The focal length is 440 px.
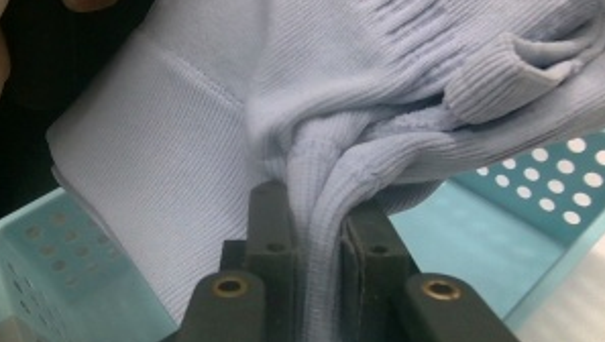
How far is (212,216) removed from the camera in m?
0.120

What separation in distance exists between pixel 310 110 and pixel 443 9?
0.034 metres

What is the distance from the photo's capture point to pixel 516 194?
29.7 centimetres

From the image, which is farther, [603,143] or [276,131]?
[603,143]

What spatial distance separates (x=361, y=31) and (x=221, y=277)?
0.061m

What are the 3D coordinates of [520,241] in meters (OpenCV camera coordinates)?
(0.138, 0.045, 0.290)

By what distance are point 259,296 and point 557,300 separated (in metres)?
0.255

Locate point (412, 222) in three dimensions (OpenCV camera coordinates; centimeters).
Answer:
(7.5, 3.6, 31.2)

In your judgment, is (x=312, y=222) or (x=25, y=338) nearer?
(x=312, y=222)

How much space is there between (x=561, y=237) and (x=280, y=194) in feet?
0.820

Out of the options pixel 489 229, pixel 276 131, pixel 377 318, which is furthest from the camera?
pixel 489 229

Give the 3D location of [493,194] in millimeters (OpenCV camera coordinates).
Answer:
(128, 16, 309)

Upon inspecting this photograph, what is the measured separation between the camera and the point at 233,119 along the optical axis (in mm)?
121

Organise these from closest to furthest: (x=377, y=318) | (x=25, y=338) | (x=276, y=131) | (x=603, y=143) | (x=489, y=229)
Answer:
(x=377, y=318), (x=276, y=131), (x=25, y=338), (x=603, y=143), (x=489, y=229)

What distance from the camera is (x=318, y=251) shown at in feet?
0.300

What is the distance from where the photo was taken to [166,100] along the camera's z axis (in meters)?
0.133

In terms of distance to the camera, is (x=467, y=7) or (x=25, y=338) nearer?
(x=467, y=7)

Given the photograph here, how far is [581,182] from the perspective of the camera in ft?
0.859

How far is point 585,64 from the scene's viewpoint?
0.090 m

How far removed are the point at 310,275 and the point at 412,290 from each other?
0.025m

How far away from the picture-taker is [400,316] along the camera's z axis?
73 millimetres

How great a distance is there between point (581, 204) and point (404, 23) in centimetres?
22.6

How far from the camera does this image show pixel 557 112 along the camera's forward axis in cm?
8.8
